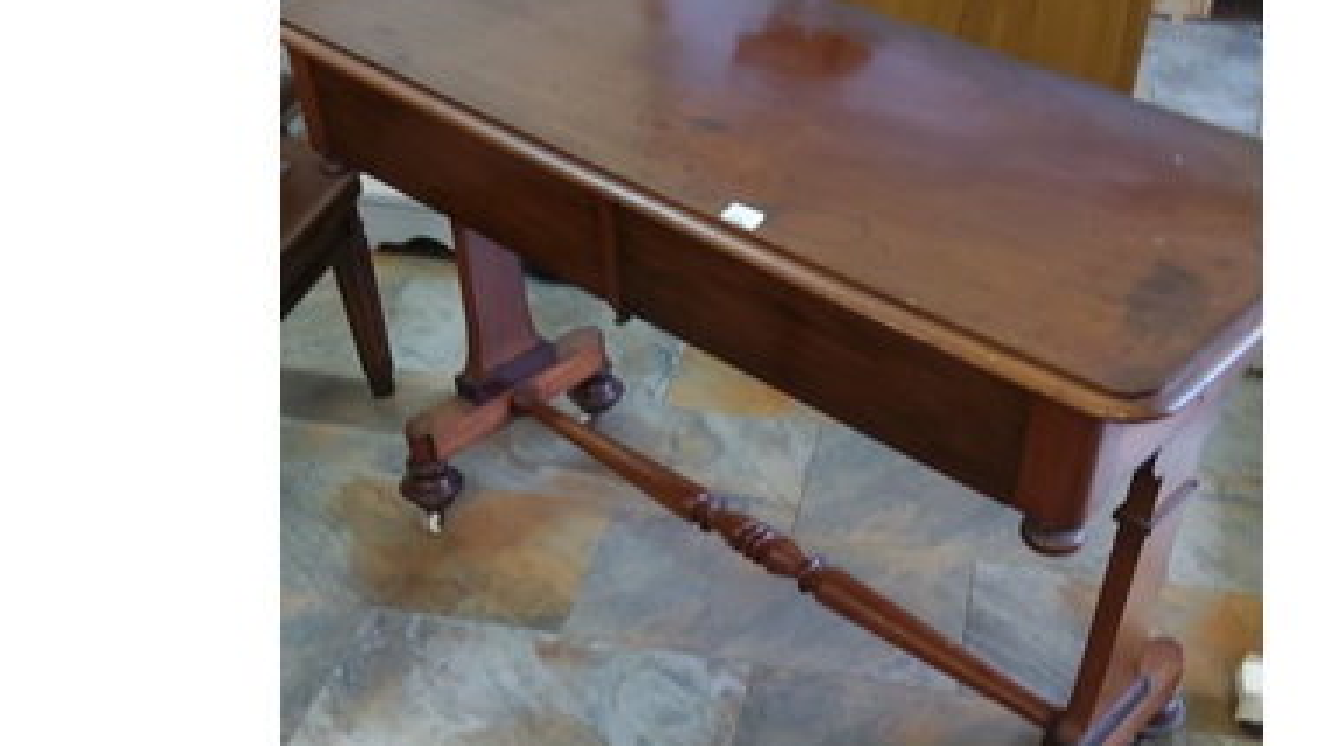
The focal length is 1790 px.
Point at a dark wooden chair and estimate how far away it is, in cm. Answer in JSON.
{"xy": [330, 250], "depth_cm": 259.3}
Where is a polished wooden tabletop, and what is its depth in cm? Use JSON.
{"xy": [841, 152], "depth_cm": 181.5}
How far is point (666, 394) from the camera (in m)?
2.936
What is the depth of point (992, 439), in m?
1.691
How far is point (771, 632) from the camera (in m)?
2.494
